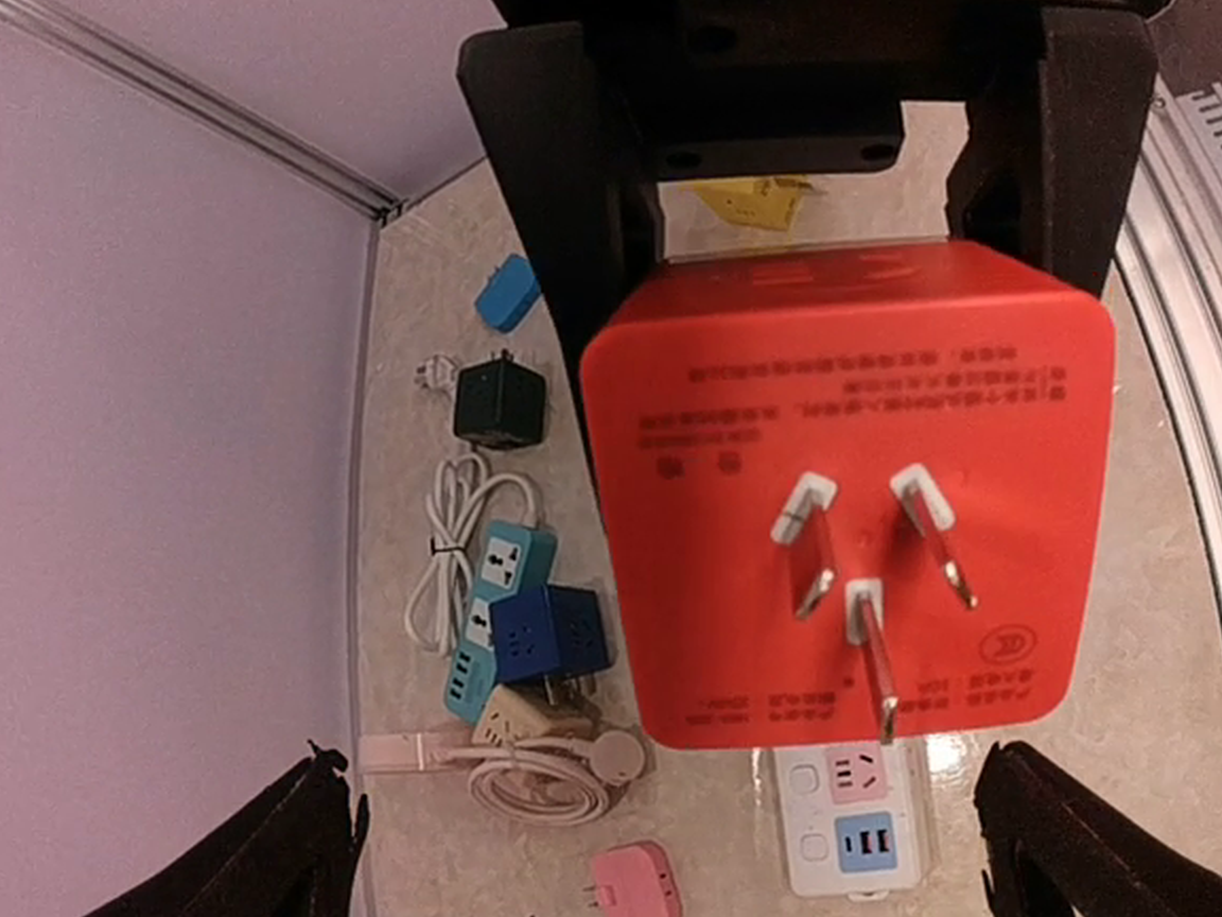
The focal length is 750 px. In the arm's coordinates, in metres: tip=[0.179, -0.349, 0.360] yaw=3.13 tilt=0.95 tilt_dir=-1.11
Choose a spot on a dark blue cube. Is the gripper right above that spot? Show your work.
Dark blue cube: pixel (546, 629)
Going straight down, the gripper lands at: (1000, 698)
Offset right in the image: about -0.276 m
Offset up in the image: about 0.061 m
Image right, in the arm's axes = (cos(yaw), sin(yaw)) = (cos(3.13), sin(3.13)) = (-1.000, 0.012)
Image up, in the arm's axes = (-sin(yaw), cos(yaw)) = (-0.012, -1.000)
Move = offset right * image right + offset up * image up = -0.276 * (-1.000, 0.012) + 0.061 * (-0.012, -1.000) = (0.275, -0.064) m
Goal = tip + move = (0.179, -0.349) + (0.275, -0.064) = (0.454, -0.413) m
Distance to move = sqrt(0.275^2 + (-0.064)^2) = 0.282 m
Lined up (within 0.02 m)? 0.282 >= 0.02, so no
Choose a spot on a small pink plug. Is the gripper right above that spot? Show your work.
Small pink plug: pixel (635, 884)
Going straight down, the gripper lands at: (1000, 698)
Offset right in the image: about -0.240 m
Offset up in the image: about -0.117 m
Image right, in the arm's axes = (cos(yaw), sin(yaw)) = (cos(3.13), sin(3.13)) = (-1.000, 0.012)
Image up, in the arm's axes = (-sin(yaw), cos(yaw)) = (-0.012, -1.000)
Move = offset right * image right + offset up * image up = -0.240 * (-1.000, 0.012) + (-0.117) * (-0.012, -1.000) = (0.241, 0.114) m
Goal = tip + move = (0.179, -0.349) + (0.241, 0.114) = (0.420, -0.235) m
Distance to move = sqrt(0.241^2 + 0.114^2) = 0.267 m
Lined up (within 0.02 m)? 0.267 >= 0.02, so no
